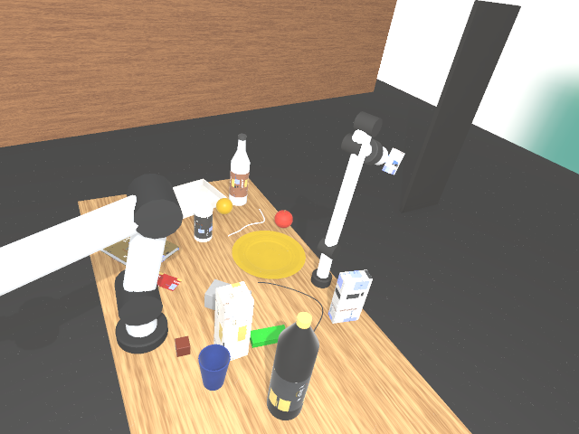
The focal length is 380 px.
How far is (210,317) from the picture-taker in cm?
111.9

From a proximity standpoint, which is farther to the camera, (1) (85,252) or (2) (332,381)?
(2) (332,381)

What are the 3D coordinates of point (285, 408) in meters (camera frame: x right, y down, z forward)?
(-0.009, 0.435, 0.874)

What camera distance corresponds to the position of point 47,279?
2.063m

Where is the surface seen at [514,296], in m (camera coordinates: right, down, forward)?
(1.447, 0.509, 2.476)

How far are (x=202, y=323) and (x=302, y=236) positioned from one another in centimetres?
163.5

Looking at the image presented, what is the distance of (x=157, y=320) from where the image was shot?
1044mm

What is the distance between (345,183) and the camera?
3.594ft

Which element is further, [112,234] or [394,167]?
[394,167]

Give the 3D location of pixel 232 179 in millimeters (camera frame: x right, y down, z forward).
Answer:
(-228, -152, 1552)

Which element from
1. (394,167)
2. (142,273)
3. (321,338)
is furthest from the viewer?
(394,167)

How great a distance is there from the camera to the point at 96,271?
1.205 meters

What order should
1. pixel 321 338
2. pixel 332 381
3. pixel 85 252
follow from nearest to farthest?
pixel 85 252 → pixel 332 381 → pixel 321 338

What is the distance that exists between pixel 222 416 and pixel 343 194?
2.129ft

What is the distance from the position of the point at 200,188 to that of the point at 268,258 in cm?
52.2

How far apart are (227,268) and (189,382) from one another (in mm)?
421

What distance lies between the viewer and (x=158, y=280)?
1209 mm

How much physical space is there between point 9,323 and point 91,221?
1.521m

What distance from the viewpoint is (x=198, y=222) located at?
134.4 centimetres

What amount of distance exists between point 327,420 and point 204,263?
2.072ft

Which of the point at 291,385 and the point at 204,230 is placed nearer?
the point at 291,385

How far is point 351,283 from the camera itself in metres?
1.075

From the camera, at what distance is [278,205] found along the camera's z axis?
2969mm
